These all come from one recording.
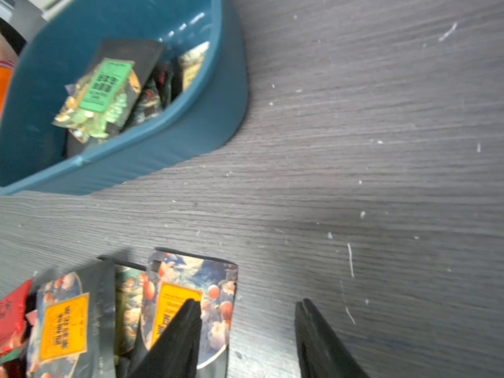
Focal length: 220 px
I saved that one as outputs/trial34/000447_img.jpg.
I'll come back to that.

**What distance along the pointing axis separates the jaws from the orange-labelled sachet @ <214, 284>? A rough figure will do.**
43mm

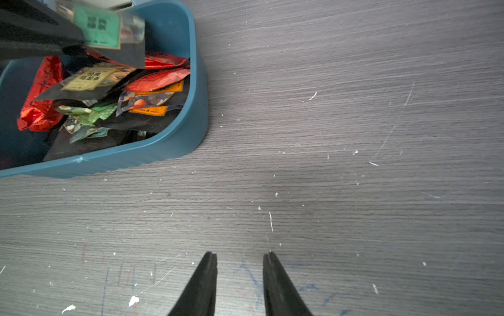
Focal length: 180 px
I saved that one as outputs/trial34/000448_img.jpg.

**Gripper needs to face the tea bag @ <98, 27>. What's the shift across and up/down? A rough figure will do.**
Left: 127mm, then up: 114mm

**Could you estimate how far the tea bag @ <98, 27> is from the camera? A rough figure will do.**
151mm

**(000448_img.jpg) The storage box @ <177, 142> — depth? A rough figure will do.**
164mm

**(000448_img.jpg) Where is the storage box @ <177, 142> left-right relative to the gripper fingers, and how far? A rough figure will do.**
Left: 64mm

